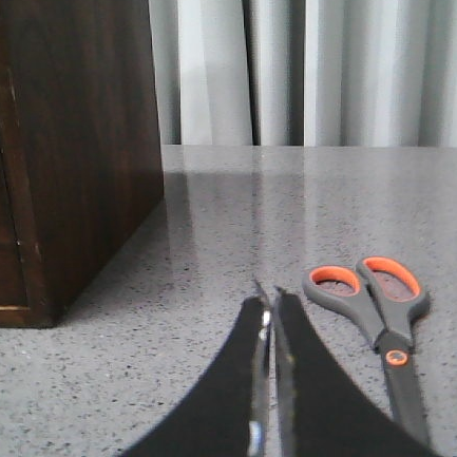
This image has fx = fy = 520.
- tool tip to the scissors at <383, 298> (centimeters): 22.1
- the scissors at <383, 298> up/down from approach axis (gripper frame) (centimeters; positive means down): 10.5
